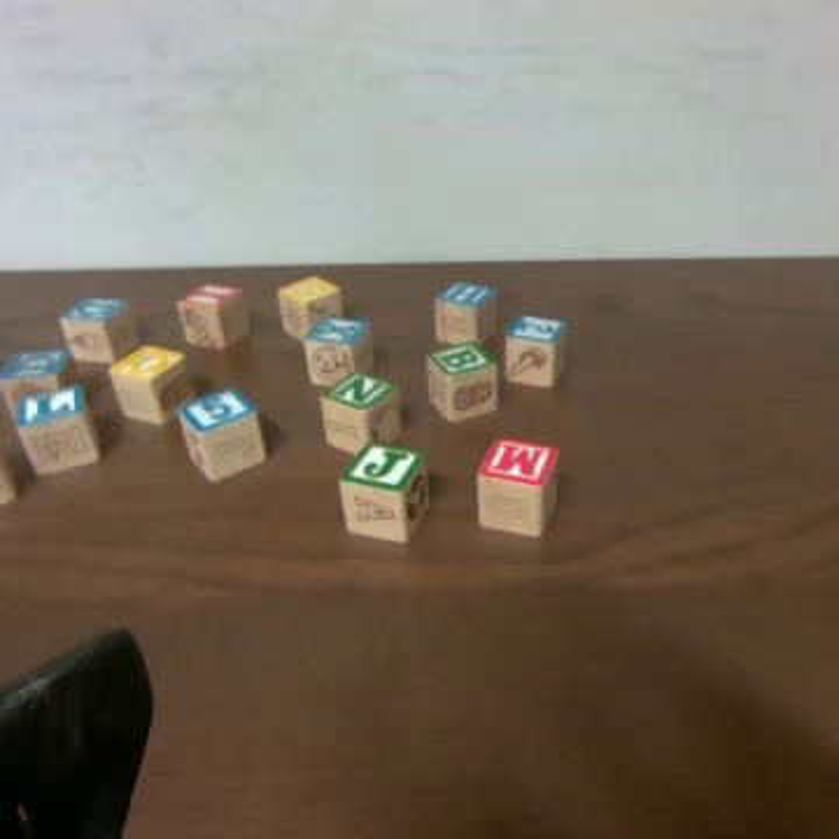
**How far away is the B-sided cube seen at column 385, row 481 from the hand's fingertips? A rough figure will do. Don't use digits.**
Twenty-four centimetres.

